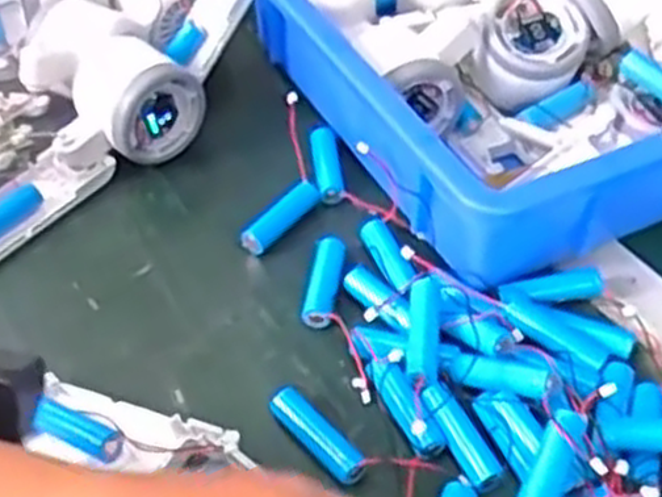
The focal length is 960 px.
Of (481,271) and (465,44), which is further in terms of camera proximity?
(465,44)

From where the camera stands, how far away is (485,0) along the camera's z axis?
1.875ft

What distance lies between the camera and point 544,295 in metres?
0.464

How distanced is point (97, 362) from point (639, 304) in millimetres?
262

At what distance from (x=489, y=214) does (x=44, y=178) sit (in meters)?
0.253

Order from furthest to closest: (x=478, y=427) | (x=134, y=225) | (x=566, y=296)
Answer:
(x=134, y=225) → (x=566, y=296) → (x=478, y=427)

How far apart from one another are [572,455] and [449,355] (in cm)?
8.0

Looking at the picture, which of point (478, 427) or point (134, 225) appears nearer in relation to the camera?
point (478, 427)

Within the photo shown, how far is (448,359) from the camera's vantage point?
0.433 meters

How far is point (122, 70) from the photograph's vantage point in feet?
1.743

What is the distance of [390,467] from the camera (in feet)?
1.286

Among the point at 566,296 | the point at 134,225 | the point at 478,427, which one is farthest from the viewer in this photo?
the point at 134,225

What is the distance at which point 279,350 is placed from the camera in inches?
17.83

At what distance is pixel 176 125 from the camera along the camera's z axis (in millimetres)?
540

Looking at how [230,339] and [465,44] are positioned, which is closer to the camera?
[230,339]

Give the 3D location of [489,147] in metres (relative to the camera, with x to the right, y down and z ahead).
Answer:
(0.086, -0.055, 0.528)

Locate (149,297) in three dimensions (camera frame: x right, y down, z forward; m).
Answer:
(-0.092, 0.025, 0.478)

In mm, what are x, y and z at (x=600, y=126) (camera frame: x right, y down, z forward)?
(134, -60, 482)

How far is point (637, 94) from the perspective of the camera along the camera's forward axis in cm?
49.7

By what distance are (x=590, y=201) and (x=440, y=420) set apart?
0.405ft

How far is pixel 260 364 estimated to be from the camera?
44.8 cm

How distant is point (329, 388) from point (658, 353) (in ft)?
0.497

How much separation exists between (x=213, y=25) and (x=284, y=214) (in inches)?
5.28
